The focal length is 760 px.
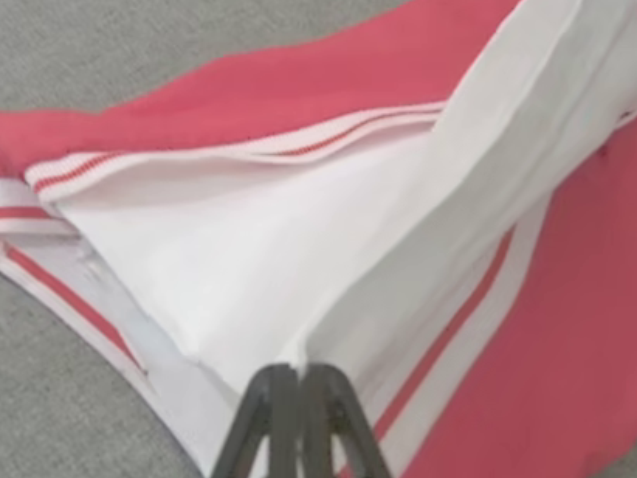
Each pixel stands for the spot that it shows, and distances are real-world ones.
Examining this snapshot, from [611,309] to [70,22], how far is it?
7.87 inches

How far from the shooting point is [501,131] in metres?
0.15

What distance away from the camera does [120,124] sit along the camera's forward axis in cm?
21.1

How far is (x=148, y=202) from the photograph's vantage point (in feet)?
0.65

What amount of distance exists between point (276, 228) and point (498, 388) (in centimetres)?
7.1

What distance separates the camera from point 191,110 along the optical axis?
220mm

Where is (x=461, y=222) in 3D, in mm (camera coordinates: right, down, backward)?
(27, -3, -146)

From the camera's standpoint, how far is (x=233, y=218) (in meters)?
0.19

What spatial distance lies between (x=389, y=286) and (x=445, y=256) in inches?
0.55

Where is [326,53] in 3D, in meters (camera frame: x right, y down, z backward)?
(0.002, -0.057, -0.244)

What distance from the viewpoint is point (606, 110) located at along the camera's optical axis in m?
0.17

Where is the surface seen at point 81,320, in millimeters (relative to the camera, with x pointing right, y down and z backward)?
(-63, 22, -197)

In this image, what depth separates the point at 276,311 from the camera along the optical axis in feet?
0.56

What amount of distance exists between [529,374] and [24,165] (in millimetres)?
145

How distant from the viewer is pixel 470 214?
0.15 metres

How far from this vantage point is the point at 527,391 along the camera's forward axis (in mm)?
197

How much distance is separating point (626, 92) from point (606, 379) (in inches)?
3.01
